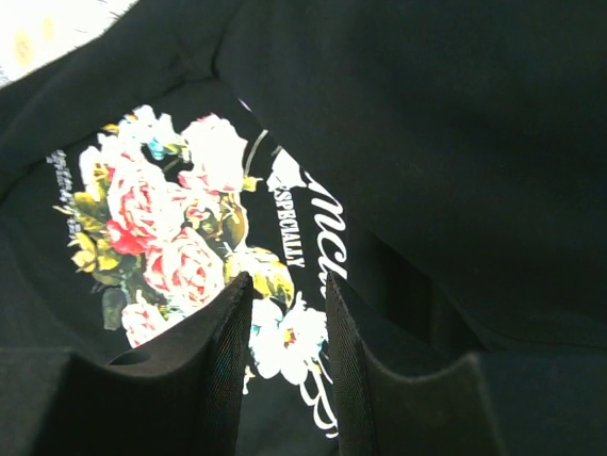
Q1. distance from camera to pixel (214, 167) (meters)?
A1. About 0.252m.

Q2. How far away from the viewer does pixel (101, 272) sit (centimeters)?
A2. Estimated at 33.7cm.

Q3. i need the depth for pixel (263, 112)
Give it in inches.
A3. Maybe 8.4in.

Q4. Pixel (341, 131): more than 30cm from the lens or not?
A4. no

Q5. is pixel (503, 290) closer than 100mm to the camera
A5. no

